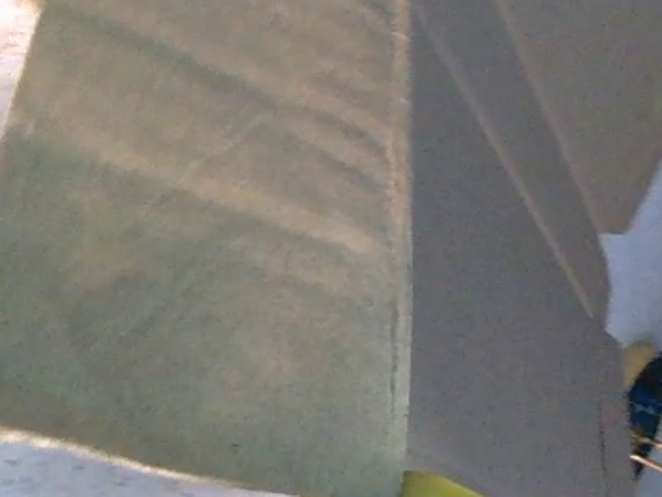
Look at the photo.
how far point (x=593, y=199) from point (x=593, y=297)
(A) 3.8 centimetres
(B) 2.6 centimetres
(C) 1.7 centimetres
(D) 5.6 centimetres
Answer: D
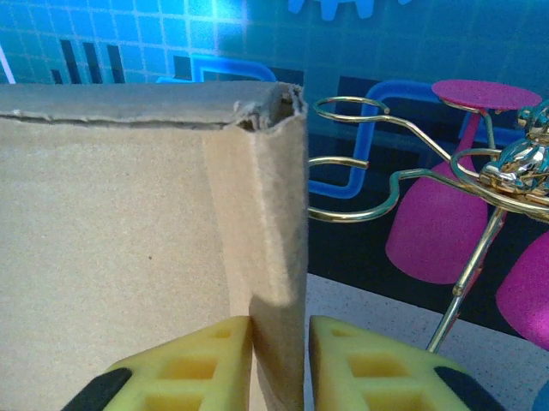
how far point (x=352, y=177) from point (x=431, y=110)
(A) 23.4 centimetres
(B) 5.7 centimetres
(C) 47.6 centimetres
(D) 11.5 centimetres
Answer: D
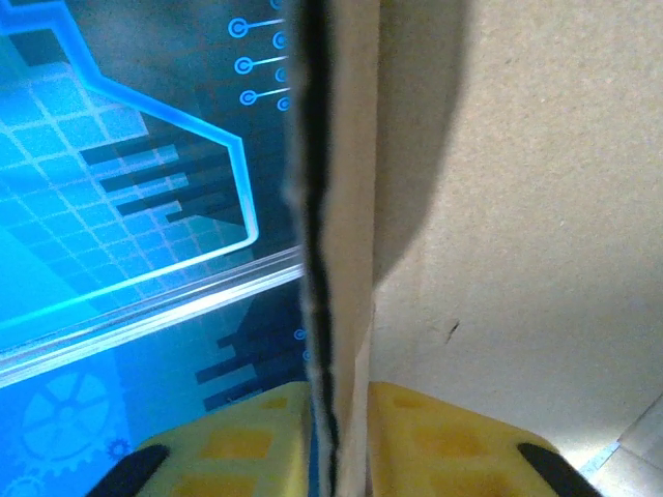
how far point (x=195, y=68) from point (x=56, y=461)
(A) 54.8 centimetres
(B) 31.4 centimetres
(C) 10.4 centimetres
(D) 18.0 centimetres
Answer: A
